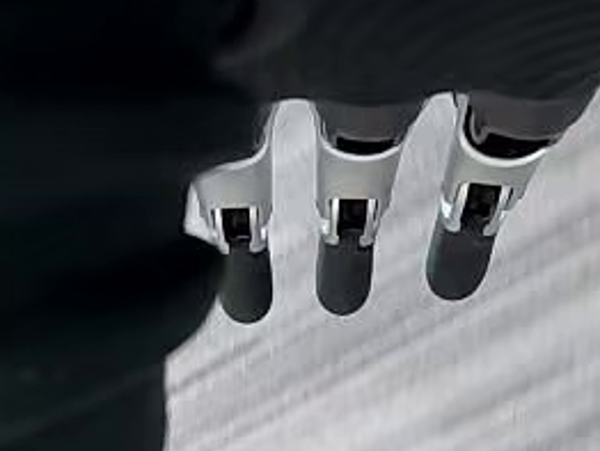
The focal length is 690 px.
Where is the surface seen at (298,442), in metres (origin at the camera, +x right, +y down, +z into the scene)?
(-0.001, 0.197, 0.606)

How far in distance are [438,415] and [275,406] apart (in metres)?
0.148

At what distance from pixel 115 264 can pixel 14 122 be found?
0.014 m

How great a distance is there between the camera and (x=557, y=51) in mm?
89

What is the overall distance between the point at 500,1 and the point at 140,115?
0.043 meters

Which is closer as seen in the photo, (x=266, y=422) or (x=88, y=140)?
(x=88, y=140)

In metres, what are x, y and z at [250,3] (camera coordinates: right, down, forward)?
(-0.004, -0.018, 0.061)

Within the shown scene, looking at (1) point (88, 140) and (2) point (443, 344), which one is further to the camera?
(2) point (443, 344)

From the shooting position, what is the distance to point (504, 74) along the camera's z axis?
91 millimetres

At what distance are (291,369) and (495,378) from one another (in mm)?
180

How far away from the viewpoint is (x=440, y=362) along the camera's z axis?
58.5cm

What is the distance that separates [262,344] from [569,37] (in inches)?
22.66

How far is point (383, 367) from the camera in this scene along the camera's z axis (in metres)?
0.600

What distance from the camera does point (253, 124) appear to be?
0.070 metres

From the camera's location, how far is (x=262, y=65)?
0.228 feet

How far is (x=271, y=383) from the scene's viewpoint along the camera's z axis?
2.067 ft

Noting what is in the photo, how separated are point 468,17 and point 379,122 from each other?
0.059m

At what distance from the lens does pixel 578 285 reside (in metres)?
0.570

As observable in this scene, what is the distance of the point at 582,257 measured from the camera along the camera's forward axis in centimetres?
57.5

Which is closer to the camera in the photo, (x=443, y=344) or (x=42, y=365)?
(x=42, y=365)

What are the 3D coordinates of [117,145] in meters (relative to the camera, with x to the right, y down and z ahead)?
(-0.013, -0.006, 0.053)
